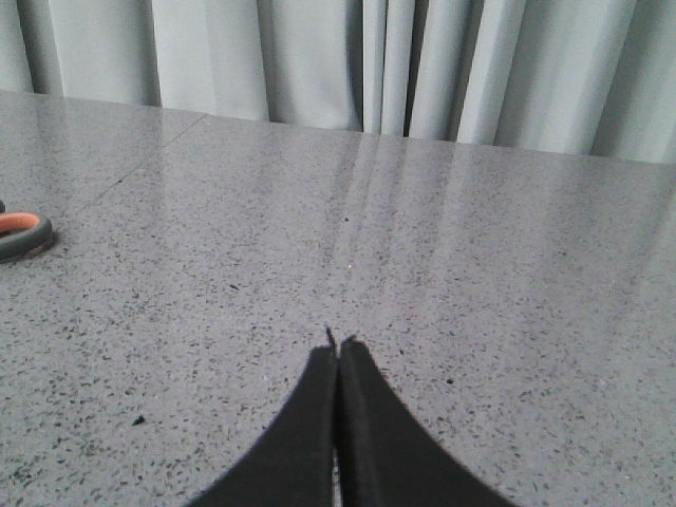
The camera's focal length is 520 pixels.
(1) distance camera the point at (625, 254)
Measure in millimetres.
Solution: 375 millimetres
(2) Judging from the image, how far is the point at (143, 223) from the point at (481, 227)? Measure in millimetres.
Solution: 245 millimetres
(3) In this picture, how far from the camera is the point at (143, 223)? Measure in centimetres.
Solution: 34.8 centimetres
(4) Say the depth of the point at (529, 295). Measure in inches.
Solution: 12.2 inches
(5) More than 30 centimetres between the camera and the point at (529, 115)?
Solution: yep
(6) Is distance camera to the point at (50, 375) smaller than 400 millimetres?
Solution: yep
